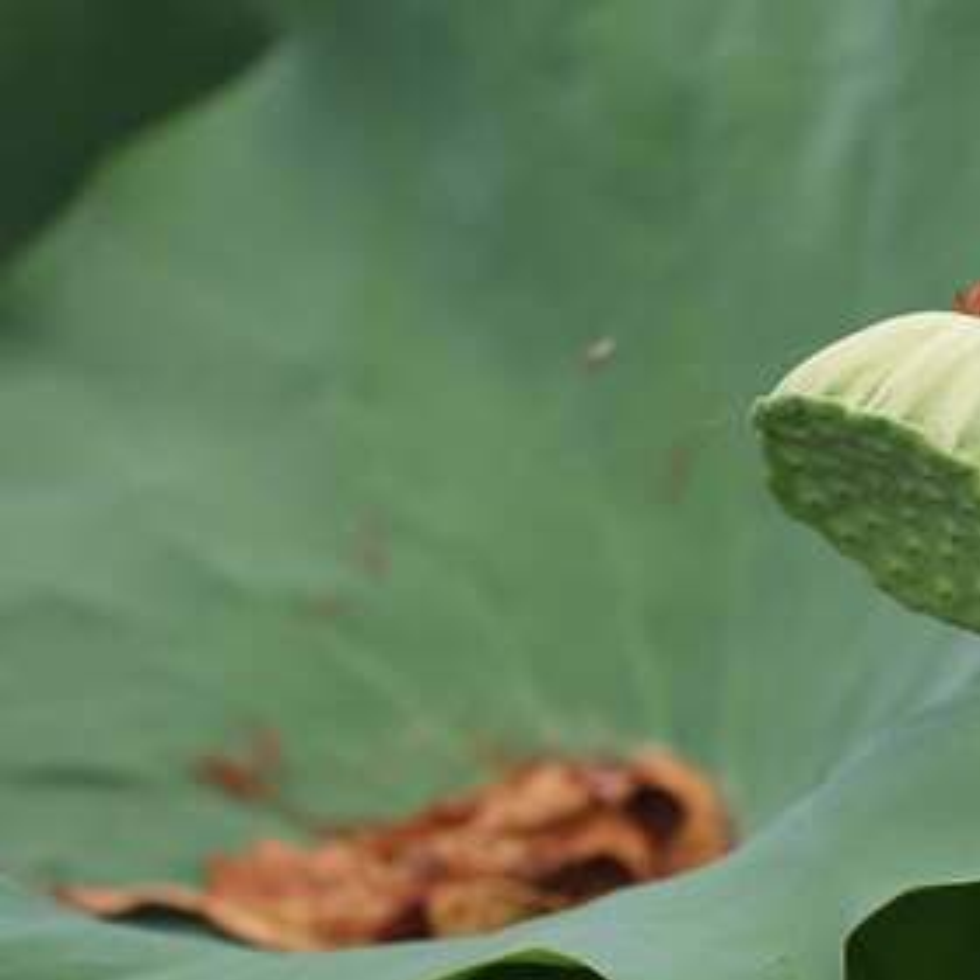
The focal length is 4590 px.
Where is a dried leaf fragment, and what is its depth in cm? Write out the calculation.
Location: (453, 859)
Endpoints: (68, 901), (719, 810)
Size in pixels = √((719 − 68)² + (901 − 810)²) = 657 px
Actual size ≈ 17.3 cm
Depth = focal length × actual size / size in pixels = 4590 × 17.3 / 657 = 120.9 cm
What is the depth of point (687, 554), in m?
1.205
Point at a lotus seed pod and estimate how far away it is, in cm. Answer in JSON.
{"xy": [932, 467], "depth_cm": 95.5}
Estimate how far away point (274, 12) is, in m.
1.385
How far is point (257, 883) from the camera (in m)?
1.218
